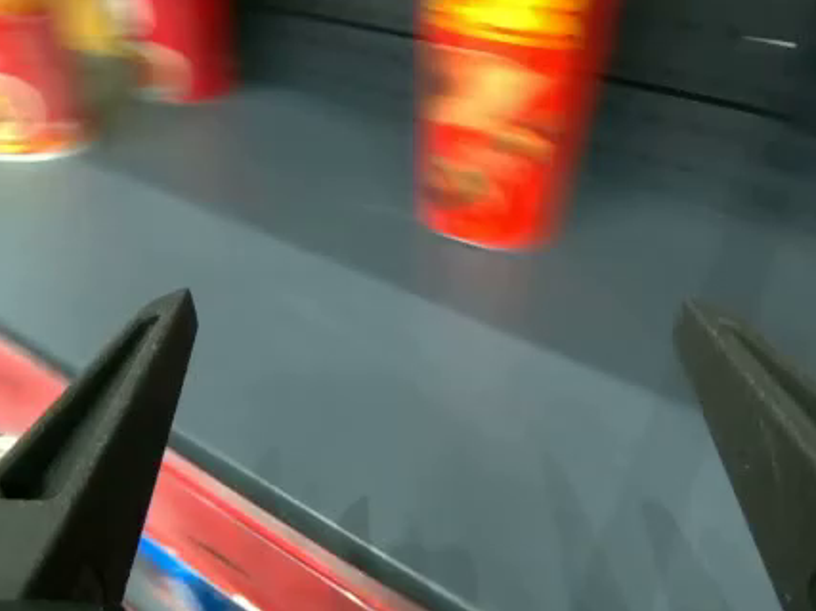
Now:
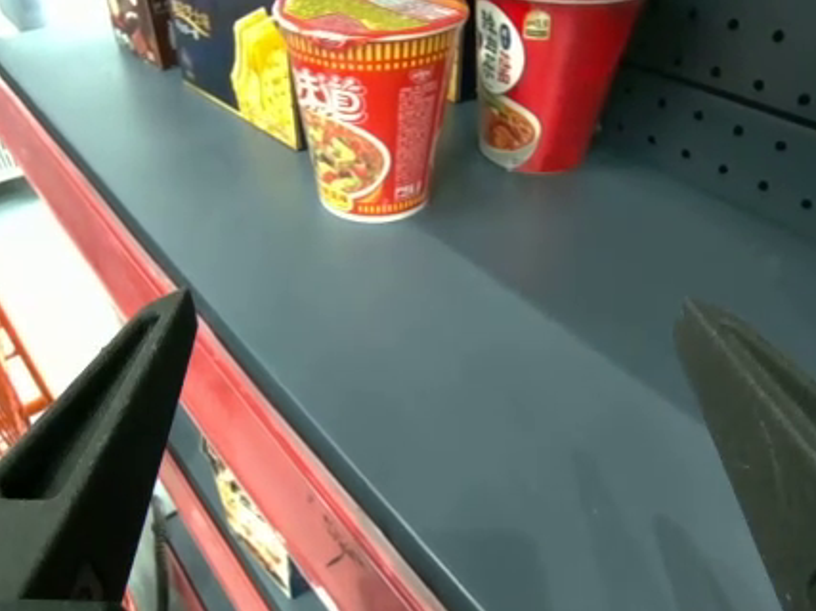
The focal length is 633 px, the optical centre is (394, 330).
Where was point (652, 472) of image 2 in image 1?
[272, 301]
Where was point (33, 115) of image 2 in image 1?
out of view
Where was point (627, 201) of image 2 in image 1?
[278, 114]
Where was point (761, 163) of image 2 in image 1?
[378, 67]
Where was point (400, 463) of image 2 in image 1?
[58, 337]
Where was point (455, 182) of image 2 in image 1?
[126, 120]
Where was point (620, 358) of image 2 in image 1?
[256, 228]
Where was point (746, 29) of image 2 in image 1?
out of view
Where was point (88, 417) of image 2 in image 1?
on the gripper
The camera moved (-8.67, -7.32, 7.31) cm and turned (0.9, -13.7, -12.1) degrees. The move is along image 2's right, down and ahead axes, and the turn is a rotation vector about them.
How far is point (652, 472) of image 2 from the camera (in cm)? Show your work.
Same point in image 1: (272, 301)
Lens distortion: small
Without the rotation = (272, 301) rotated by (-0.9, 13.7, 12.1) degrees = (431, 303)
Disparity in x = 431 - 652 = -221 px
Pixels from centre = 431 - 394 = 37 px
Depth = (focal length * move right - pixels from centre * move ahead) / disparity = (633 * (-8.67) - 37 * 7.31) / (-221) = (-5488.11 - 270.47) / (-221) = -5758.58 / (-221) = 26.1 cm
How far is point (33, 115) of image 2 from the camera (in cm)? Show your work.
Same point in image 1: out of view, so can't triangulate
Depth by eye ≈ 50.0 cm
